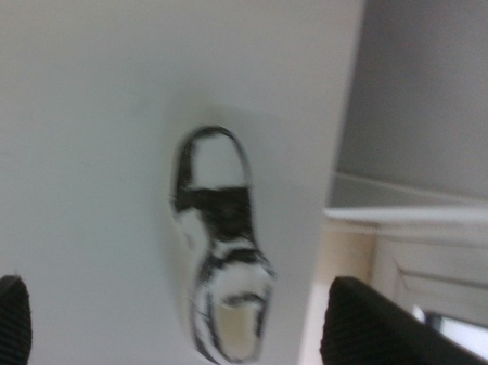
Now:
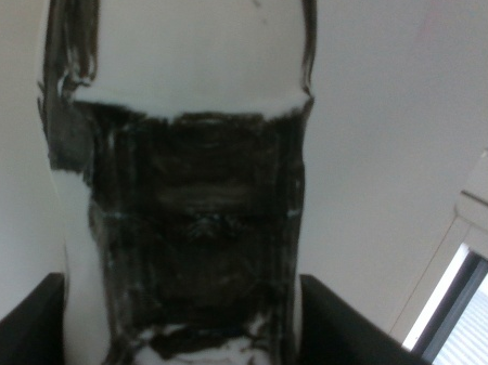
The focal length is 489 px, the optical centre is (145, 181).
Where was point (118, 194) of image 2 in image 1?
[207, 211]
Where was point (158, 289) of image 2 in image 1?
[222, 232]
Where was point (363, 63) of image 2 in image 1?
[272, 179]
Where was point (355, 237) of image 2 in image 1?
[289, 242]
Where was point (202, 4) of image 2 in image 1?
[218, 166]
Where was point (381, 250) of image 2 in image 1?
[301, 246]
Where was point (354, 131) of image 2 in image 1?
[276, 202]
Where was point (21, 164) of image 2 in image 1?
[166, 227]
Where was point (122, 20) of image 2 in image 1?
[199, 172]
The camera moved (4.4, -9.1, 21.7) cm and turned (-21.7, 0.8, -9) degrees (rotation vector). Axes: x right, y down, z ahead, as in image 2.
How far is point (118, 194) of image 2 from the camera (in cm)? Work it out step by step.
In image 1: (207, 211)
Lens distortion: small
With the camera's turn undone = (207, 211) rotated by (21.7, -0.8, 9) degrees = (212, 31)
Shift in y = 31 - 194 = -163 px
Pixels from centre = 31 - 181 = -150 px
Depth = (focal length × move down - pixels from centre × move ahead) / shift = (489 × (-9.1) - (-150) × 21.7) / (-163) = (-4449.9 - (-3255)) / (-163) = -1194.9 / (-163) = 7.3 cm
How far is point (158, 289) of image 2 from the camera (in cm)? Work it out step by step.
In image 1: (222, 232)
Lens distortion: small
With the camera's turn undone = (222, 232) rotated by (21.7, -0.8, 9) degrees = (223, 56)
Shift in y = 56 - 289 = -233 px
Pixels from centre = 56 - 181 = -125 px
Depth = (focal length × move down - pixels from centre × move ahead) / shift = (489 × (-9.1) - (-125) × 21.7) / (-233) = (-4449.9 - (-2712.5)) / (-233) = -1737.4 / (-233) = 7.5 cm
